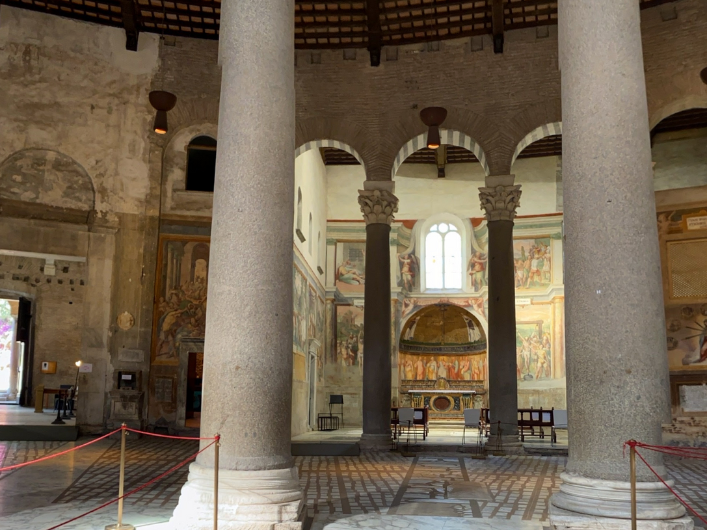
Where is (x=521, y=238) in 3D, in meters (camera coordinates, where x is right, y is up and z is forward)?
(5.14, 0.82, 24.23)

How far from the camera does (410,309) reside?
25024 mm

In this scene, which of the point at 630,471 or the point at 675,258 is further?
the point at 675,258

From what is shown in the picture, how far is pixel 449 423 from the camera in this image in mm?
24014

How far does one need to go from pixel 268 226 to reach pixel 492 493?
4.36m

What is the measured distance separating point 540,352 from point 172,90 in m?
13.3

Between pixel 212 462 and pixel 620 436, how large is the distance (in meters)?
3.05

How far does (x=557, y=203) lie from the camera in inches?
934

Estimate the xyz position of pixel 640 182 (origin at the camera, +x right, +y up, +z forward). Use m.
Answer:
(2.19, 0.63, 5.98)

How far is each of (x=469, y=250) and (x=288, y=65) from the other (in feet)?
60.6

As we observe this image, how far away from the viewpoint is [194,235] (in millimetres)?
15680

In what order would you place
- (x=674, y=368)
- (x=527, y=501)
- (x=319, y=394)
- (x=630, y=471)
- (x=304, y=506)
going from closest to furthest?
1. (x=630, y=471)
2. (x=304, y=506)
3. (x=527, y=501)
4. (x=674, y=368)
5. (x=319, y=394)

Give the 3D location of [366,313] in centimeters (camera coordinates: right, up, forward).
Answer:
(25, -89, 1490)

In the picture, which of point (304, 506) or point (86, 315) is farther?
point (86, 315)

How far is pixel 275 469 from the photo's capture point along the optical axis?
627cm

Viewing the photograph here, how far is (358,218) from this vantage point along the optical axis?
80.6 feet

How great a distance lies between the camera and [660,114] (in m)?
14.1

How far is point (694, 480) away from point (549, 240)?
571 inches

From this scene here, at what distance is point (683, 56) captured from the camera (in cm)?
1384

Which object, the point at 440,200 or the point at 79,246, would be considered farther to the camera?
the point at 440,200

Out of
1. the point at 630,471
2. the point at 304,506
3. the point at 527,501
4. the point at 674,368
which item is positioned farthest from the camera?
the point at 674,368

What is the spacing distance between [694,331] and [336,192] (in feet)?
44.2

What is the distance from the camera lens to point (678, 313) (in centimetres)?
1381
